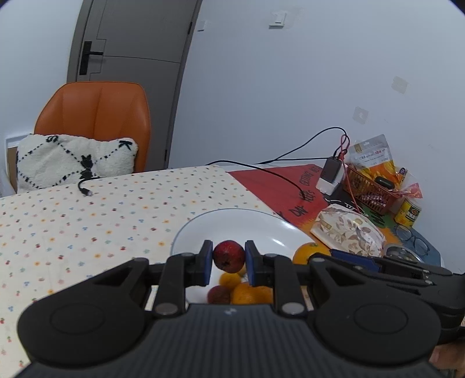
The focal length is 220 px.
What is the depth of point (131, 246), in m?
0.263
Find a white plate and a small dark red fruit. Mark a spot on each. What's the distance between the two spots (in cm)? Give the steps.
White plate: pixel (272, 234), depth ≈ 32.4 cm
Small dark red fruit: pixel (218, 294), depth ≈ 20.4 cm
Offset in the image plane ≈ 8.6 cm
Depth offset = 32.4 − 20.4 = 12.0 cm
Distance = √(offset in the image plane² + depth offset²) = √(8.6² + 12.0²) = 14.8 cm
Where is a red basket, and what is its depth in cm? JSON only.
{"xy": [370, 193], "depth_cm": 57.9}
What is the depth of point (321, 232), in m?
0.371
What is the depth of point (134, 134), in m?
0.688
